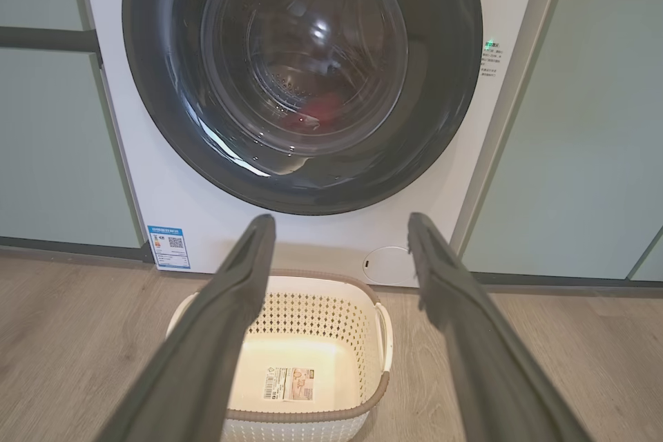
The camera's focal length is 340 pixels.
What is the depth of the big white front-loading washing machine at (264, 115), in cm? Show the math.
Actual span ≈ 60.3 cm
Edges: (114, 115), (490, 115)
Span in pixels = 490 − 114 = 376 px
Depth = focal length × actual span ÷ span in pixels = 340 × 60.3 ÷ 376 = 54.5 cm
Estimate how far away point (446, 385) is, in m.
0.59
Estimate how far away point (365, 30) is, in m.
0.48
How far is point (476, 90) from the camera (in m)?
0.52
